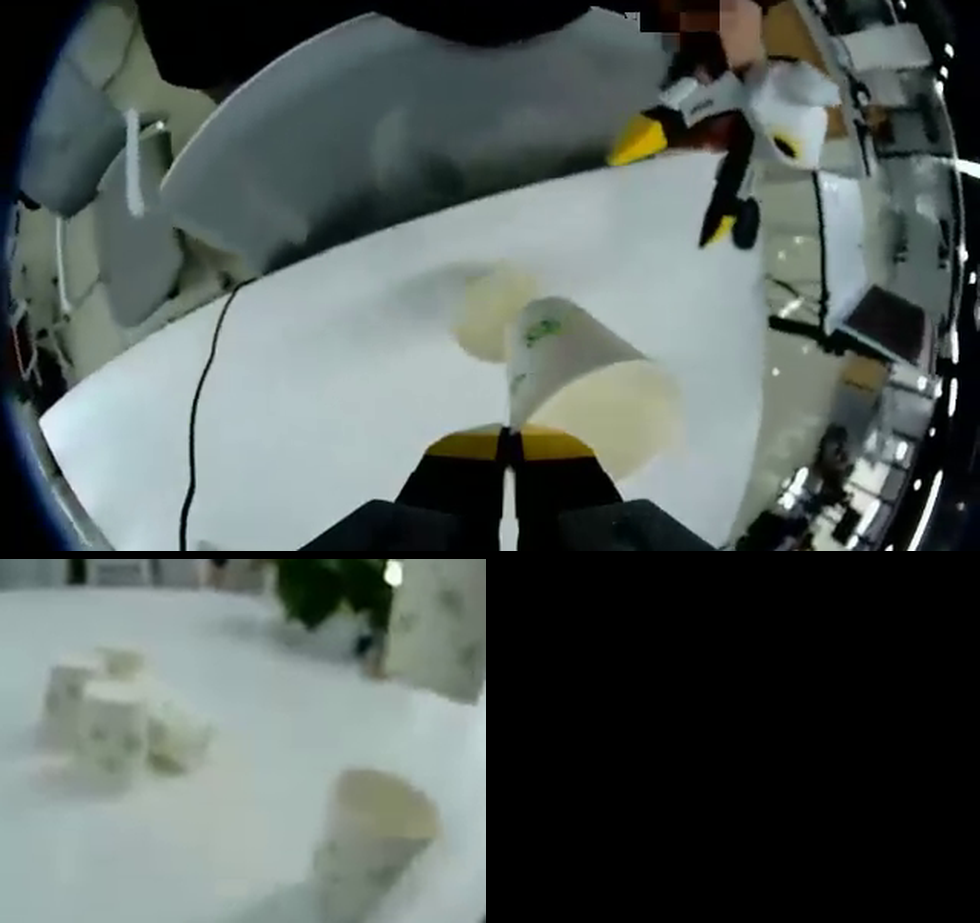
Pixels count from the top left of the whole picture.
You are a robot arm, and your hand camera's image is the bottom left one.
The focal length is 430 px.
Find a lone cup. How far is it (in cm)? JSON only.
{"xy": [368, 841], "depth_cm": 22.1}
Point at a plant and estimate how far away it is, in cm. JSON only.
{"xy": [328, 574], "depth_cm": 76.7}
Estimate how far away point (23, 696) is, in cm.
46.6
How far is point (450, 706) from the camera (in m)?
0.818
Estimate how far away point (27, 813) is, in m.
0.302
